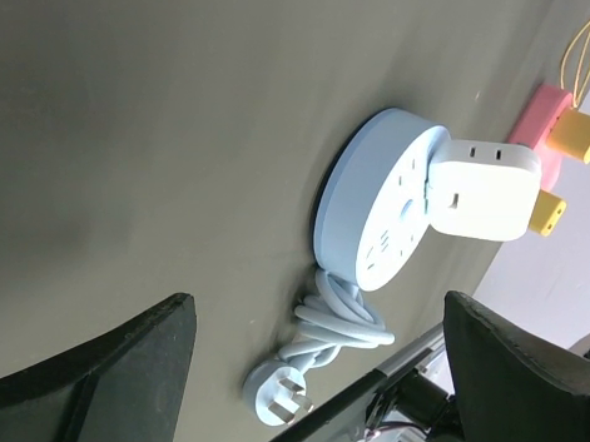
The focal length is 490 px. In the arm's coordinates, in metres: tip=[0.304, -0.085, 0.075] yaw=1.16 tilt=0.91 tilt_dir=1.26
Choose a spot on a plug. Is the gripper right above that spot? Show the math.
Plug: at (273, 391)
Going straight down, the gripper lands at: (181, 217)
Gap right in the picture ≈ 0.020 m
Gap up in the picture ≈ -0.146 m
Picture right, in the arm's axes = (cos(yaw), sin(yaw)) = (cos(1.16), sin(1.16)) = (0.399, 0.917)
Picture up, in the arm's axes = (-sin(yaw), cos(yaw)) = (-0.917, 0.399)
Move = gap right × picture right + gap up × picture up = 0.020 × (0.399, 0.917) + (-0.146) × (-0.917, 0.399) = (0.142, -0.040) m
Goal = tip + move = (0.304, -0.085) + (0.142, -0.040) = (0.446, -0.125) m
Length of the move = √(0.142² + (-0.040)²) = 0.148 m
Lined up (within 0.02 m)? 0.148 ≥ 0.02, so no
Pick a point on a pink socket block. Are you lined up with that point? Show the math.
Pink socket block: at (549, 102)
Going straight down, the gripper lands at: (181, 217)
Gap right in the picture ≈ 0.419 m
Gap up in the picture ≈ -0.134 m, ignoring height (the point only appears above the landing spot because of the viewpoint)
Picture right, in the arm's axes = (cos(yaw), sin(yaw)) = (cos(1.16), sin(1.16)) = (0.399, 0.917)
Picture up, in the arm's axes = (-sin(yaw), cos(yaw)) = (-0.917, 0.399)
Move = gap right × picture right + gap up × picture up = 0.419 × (0.399, 0.917) + (-0.134) × (-0.917, 0.399) = (0.290, 0.331) m
Goal = tip + move = (0.304, -0.085) + (0.290, 0.331) = (0.594, 0.246) m
Length of the move = √(0.290² + 0.331²) = 0.440 m
Lined up (within 0.02 m)? 0.440 ≥ 0.02, so no
